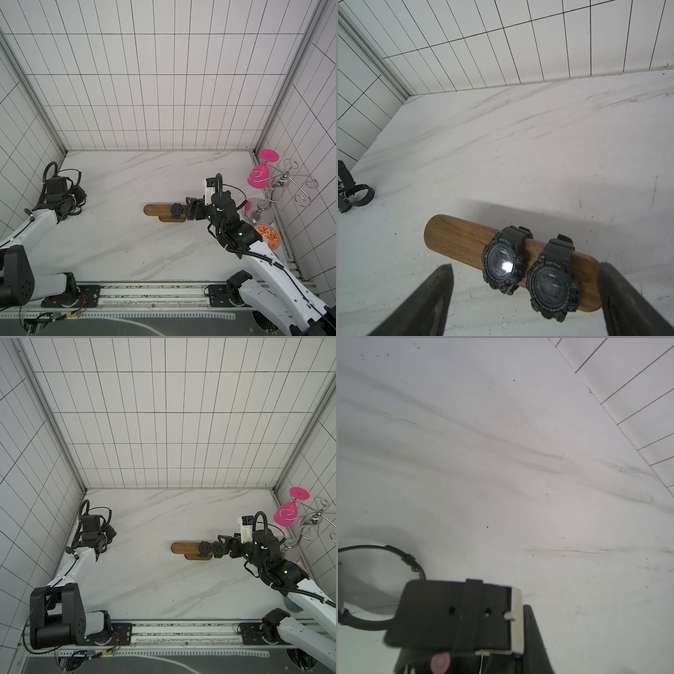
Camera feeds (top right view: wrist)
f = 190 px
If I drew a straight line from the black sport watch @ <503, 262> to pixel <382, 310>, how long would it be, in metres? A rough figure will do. 0.28 m
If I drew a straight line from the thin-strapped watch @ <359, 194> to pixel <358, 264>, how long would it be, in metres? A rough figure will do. 0.20 m
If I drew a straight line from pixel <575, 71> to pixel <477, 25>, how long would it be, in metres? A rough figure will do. 0.28 m
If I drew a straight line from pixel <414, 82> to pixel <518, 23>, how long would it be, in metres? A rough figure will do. 0.49 m
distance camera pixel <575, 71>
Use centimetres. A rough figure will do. 49 cm
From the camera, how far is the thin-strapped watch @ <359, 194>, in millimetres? 549 mm
